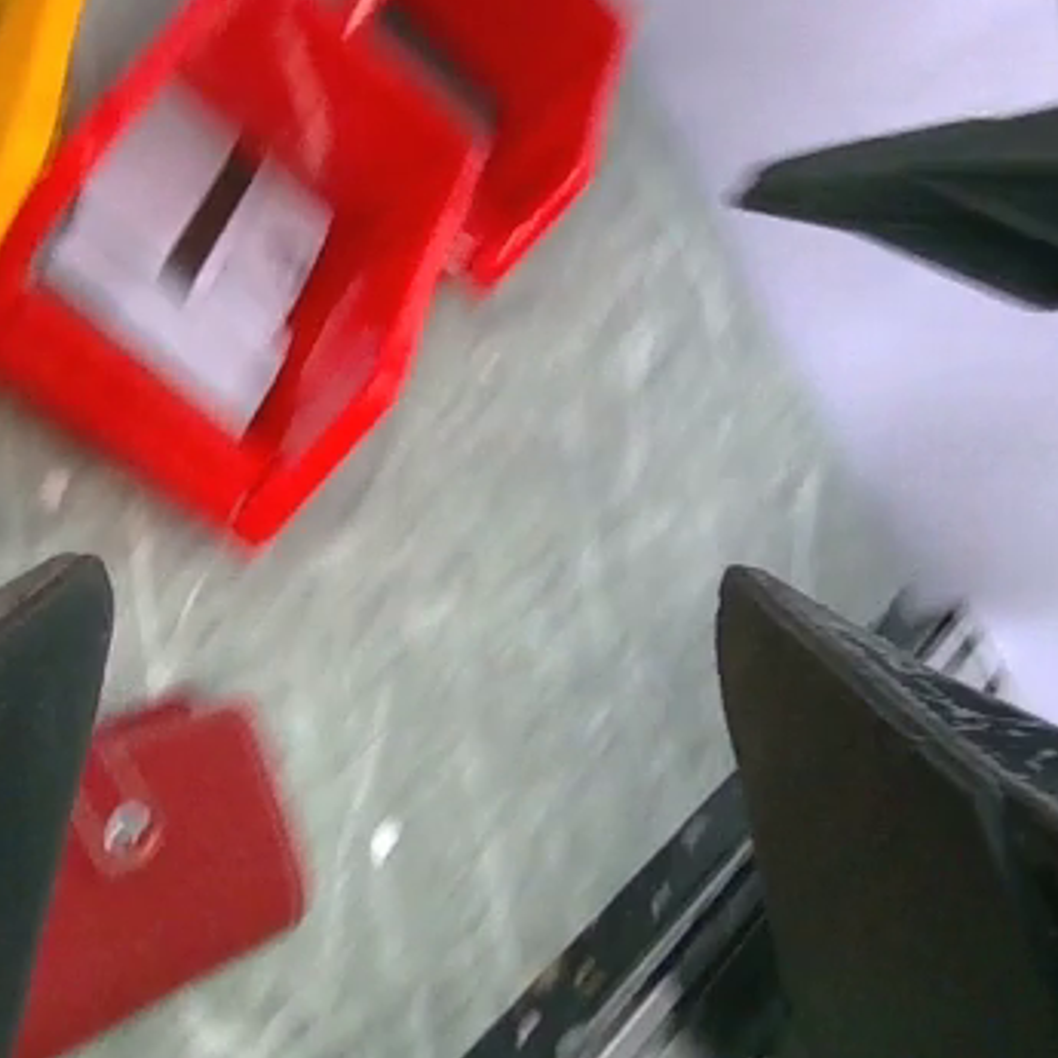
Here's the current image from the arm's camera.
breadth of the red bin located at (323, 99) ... 4.8 inches
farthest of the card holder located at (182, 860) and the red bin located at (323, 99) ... The red bin
